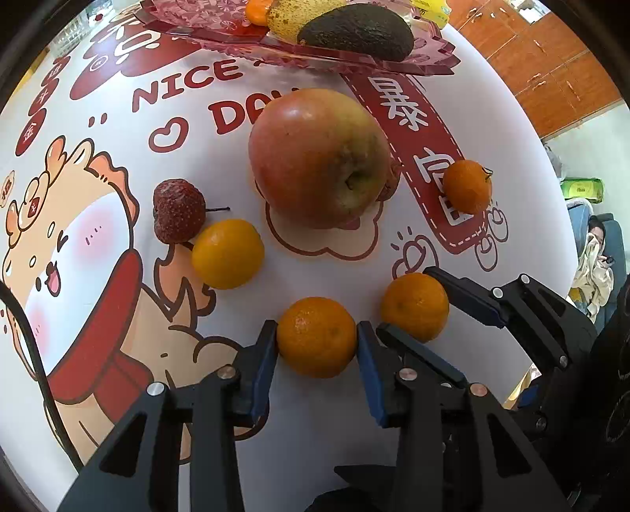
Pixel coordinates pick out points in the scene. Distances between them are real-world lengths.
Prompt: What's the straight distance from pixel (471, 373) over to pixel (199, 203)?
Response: About 23.7 centimetres.

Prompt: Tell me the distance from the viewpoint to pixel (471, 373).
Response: About 16.4 centimetres.

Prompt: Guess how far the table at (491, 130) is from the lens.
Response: About 22.7 centimetres.

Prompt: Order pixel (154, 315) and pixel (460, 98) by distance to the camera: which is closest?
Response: Pixel (154, 315).

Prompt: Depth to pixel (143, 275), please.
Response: About 11.2 centimetres.

